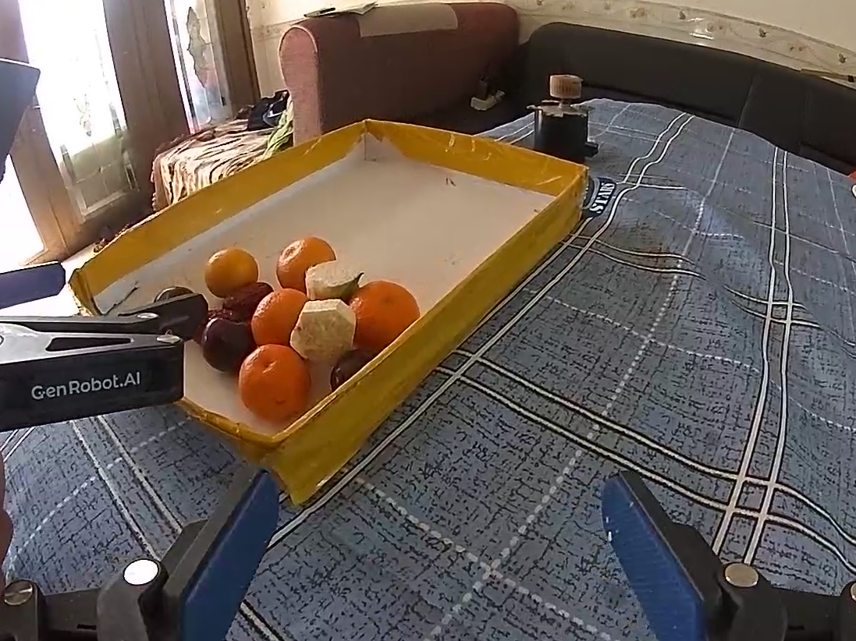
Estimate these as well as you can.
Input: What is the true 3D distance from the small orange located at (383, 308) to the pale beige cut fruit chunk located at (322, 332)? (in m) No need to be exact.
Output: 0.03 m
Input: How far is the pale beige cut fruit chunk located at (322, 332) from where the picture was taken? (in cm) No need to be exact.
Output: 21 cm
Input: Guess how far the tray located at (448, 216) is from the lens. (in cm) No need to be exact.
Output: 36 cm
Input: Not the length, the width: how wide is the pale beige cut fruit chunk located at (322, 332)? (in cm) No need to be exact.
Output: 3 cm
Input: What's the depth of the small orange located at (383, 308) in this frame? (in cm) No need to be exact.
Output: 23 cm
